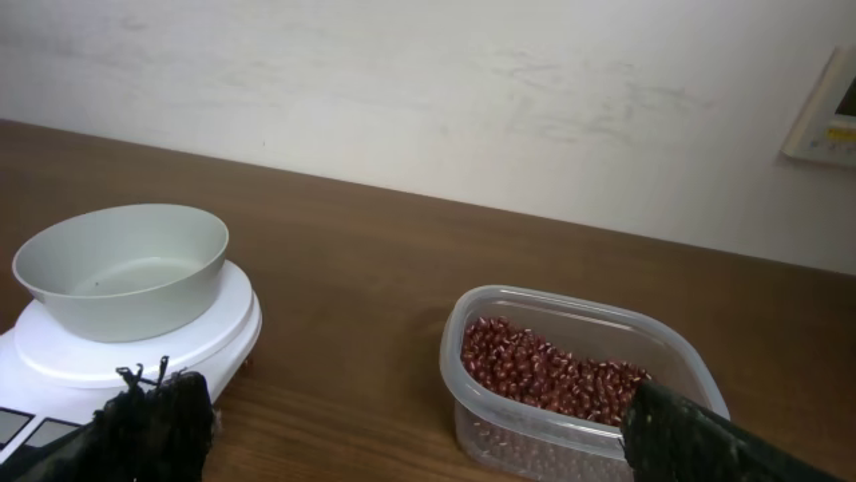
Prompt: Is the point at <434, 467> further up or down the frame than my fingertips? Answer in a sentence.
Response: In the frame, the point at <434, 467> appears further down.

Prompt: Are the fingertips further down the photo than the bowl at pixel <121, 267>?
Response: Yes.

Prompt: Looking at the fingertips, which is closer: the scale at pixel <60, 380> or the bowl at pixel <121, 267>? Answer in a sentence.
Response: Comparing the scale at pixel <60, 380> with the bowl at pixel <121, 267>, the fingertips are nearer to the scale.

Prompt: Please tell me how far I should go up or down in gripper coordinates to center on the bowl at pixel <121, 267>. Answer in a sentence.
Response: For the arm to point straight at the bowl at pixel <121, 267>, its up/down shift in the gripper's frame is 85 mm down.

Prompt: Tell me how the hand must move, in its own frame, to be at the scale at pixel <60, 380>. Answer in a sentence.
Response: The fingertips will meet the scale at pixel <60, 380> after a gripper-frame move of 213 mm to the left, 108 mm down and 121 mm forward.

